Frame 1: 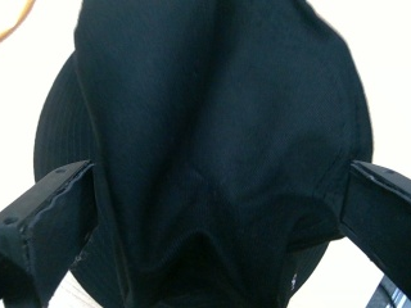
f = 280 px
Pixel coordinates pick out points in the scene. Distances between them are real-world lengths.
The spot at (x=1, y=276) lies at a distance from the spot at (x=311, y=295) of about 240 millimetres.
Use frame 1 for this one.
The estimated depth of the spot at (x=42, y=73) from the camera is 225 millimetres.
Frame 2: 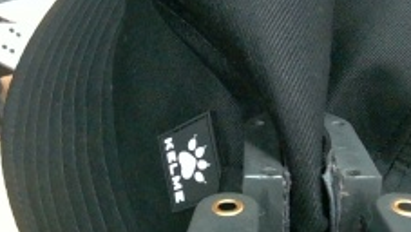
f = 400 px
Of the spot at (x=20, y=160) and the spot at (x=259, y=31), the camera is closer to the spot at (x=259, y=31).
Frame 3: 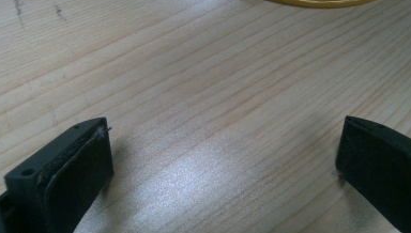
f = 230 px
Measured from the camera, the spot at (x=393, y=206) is 72 millimetres away.
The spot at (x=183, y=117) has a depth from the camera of 124 millimetres.
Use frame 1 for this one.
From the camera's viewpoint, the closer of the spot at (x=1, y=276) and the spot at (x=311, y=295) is the spot at (x=1, y=276).
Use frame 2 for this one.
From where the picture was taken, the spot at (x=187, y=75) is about 134 millimetres away.
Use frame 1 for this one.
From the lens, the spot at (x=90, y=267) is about 210 millimetres away.
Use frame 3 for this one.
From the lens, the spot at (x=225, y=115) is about 124 millimetres away.
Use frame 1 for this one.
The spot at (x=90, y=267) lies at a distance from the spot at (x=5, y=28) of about 209 millimetres.
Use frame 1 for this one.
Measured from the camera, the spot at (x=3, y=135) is 215 millimetres away.
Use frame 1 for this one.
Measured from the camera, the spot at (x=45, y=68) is 226 millimetres away.
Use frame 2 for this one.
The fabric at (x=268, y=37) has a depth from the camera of 94 millimetres.
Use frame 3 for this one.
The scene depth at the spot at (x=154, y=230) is 101 millimetres.
